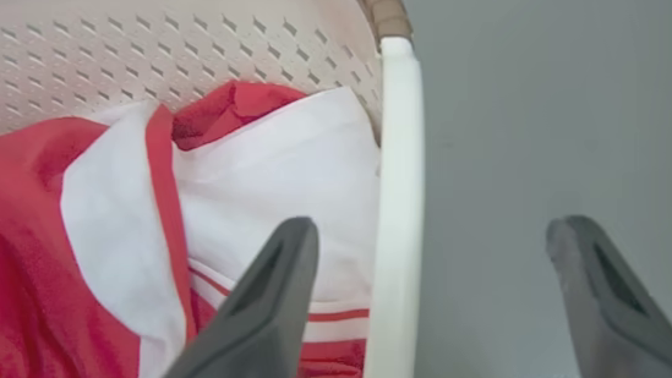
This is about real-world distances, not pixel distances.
pixel (216, 97) / pixel (115, 297) distance: 0.088 meters
pixel (127, 209) camera range: 0.218 meters
measured depth of pixel (52, 204): 0.224 meters
range to pixel (85, 226): 0.219 meters
z offset pixel (216, 97) from pixel (115, 297): 0.035 meters
